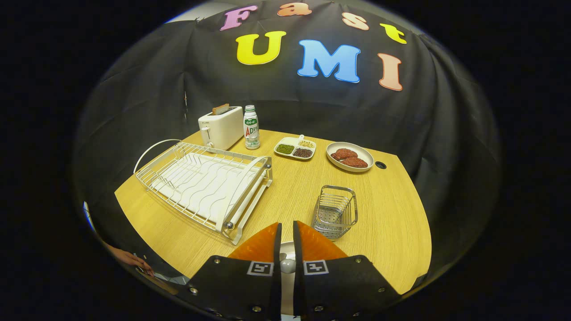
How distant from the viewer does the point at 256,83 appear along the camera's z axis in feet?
2.255

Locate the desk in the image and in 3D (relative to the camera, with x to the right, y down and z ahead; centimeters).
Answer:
[392, 223], at (27.4, 17.3, 28.6)

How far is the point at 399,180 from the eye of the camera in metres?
0.450

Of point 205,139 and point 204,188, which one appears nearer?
point 204,188

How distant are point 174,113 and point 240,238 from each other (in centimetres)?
103.7

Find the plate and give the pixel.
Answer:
(287, 248)

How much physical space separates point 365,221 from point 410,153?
0.773 metres

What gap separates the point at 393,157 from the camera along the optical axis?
23.85 inches

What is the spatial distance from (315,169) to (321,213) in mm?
202

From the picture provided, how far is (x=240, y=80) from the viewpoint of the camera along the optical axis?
2.221ft

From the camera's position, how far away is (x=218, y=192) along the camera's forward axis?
13.69 inches

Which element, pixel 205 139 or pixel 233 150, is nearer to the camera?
pixel 205 139

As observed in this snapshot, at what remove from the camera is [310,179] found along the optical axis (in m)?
0.441

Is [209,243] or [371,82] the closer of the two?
[209,243]

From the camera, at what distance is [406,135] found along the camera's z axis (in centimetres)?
68.8

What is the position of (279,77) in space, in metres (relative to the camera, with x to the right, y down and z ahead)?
(-0.052, -0.555, 0.659)

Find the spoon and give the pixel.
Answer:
[287,265]

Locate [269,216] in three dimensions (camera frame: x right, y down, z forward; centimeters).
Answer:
(-4.5, 13.1, 31.5)

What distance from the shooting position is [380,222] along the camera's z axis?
0.967ft

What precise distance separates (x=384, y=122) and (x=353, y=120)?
0.203 metres
